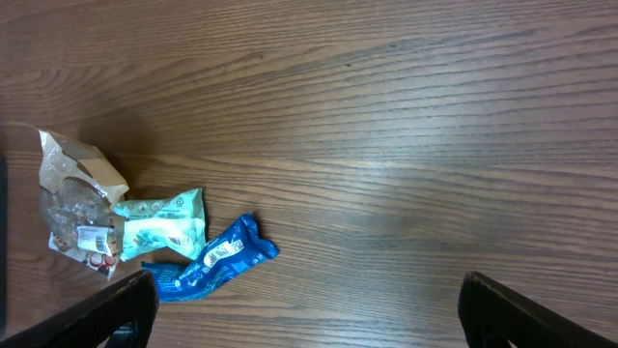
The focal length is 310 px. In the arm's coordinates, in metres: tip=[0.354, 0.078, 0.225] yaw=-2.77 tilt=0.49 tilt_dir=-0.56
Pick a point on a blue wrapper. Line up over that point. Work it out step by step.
Blue wrapper: pixel (237, 250)
Going straight down, the gripper lands at: (376, 197)
Offset right in the image ≈ -0.143 m
Offset up in the image ≈ -0.059 m
Image right, in the arm's axes = (cos(yaw), sin(yaw)) = (cos(-2.77), sin(-2.77)) = (-0.932, -0.363)
Image up, in the arm's axes = (-sin(yaw), cos(yaw)) = (0.363, -0.932)
Move = offset right * image right + offset up * image up = -0.143 * (-0.932, -0.363) + (-0.059) * (0.363, -0.932) = (0.112, 0.107) m
Target = tip + move = (0.354, 0.078) + (0.112, 0.107) = (0.466, 0.185) m
Distance to move = sqrt(0.112^2 + 0.107^2) = 0.155 m
Lined up already (within 0.02 m)? 0.155 >= 0.02, so no
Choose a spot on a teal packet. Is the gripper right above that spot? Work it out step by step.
Teal packet: pixel (166, 221)
Going straight down, the gripper lands at: (376, 197)
Offset right in the image ≈ -0.234 m
Offset up in the image ≈ -0.033 m
Image right, in the arm's axes = (cos(yaw), sin(yaw)) = (cos(-2.77), sin(-2.77)) = (-0.932, -0.363)
Image up, in the arm's axes = (-sin(yaw), cos(yaw)) = (0.363, -0.932)
Move = offset right * image right + offset up * image up = -0.234 * (-0.932, -0.363) + (-0.033) * (0.363, -0.932) = (0.206, 0.116) m
Target = tip + move = (0.354, 0.078) + (0.206, 0.116) = (0.560, 0.194) m
Distance to move = sqrt(0.206^2 + 0.116^2) = 0.236 m
Lined up (within 0.02 m)? 0.236 >= 0.02, so no
